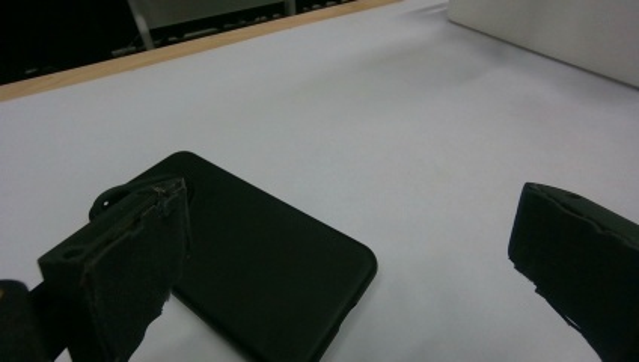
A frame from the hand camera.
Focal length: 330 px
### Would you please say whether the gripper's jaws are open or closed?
The gripper's jaws are open, with a wide gap between them.

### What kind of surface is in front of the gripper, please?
A white tabletop with a wooden edge

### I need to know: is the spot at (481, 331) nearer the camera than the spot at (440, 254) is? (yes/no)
yes

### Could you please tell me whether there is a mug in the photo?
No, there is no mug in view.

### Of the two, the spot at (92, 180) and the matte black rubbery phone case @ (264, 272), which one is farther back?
spot at (92, 180)

